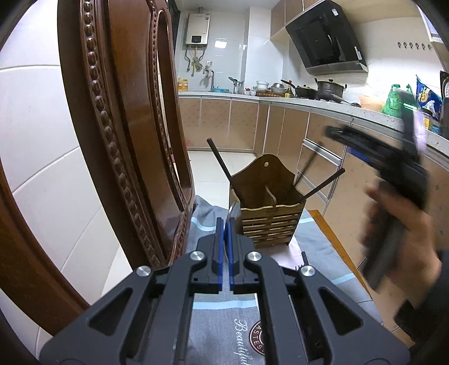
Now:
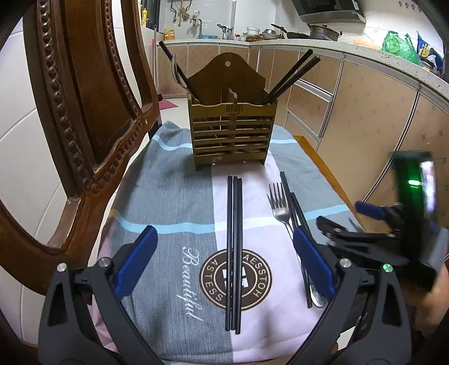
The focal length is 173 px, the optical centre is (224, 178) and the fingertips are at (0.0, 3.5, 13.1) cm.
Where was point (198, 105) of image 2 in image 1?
[245, 208]
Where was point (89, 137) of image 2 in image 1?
[161, 246]
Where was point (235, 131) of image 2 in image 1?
[270, 225]
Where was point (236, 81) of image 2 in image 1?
[271, 179]
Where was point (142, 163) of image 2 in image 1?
[186, 246]
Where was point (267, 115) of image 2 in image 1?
[296, 211]
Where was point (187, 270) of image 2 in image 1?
[239, 335]
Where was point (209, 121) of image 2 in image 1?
[252, 220]
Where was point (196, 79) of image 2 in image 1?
[238, 177]
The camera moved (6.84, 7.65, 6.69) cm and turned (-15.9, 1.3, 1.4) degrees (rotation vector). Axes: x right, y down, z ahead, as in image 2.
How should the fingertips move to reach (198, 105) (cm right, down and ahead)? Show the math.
Match in image 1: (245, 208)
Lens distortion: too large to triangulate
Depth: about 23.5 cm
Right of the camera: about -3.9 cm
Down from the camera: about -10.7 cm
From the fingertips = (right, down, depth) - fingertips = (-3.9, -10.7, 23.5) - (0.0, 3.5, 13.1) = (-3.9, -14.2, 10.4) cm
Is that point where the fingertips would close? no
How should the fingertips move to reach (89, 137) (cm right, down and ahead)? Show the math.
Match in image 1: (161, 246)
Lens distortion: too large to triangulate
Depth: about 14.8 cm
Right of the camera: about -15.4 cm
Down from the camera: about -4.6 cm
From the fingertips = (right, down, depth) - fingertips = (-15.4, -4.6, 14.8) - (0.0, 3.5, 13.1) = (-15.4, -8.1, 1.7) cm
Is that point where the fingertips would close? no
